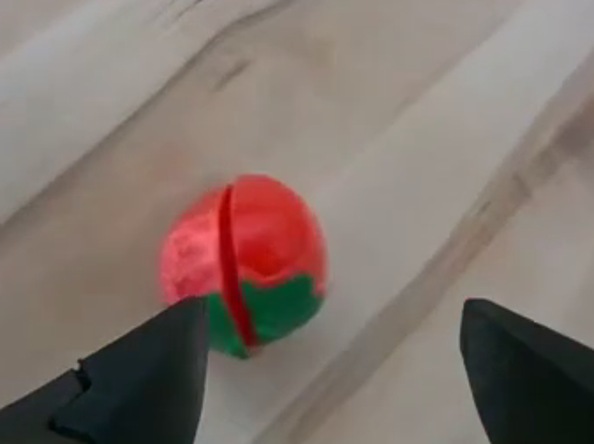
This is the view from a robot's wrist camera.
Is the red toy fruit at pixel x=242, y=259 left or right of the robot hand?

Left

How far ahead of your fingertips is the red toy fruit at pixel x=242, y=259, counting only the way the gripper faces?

1.0 inches

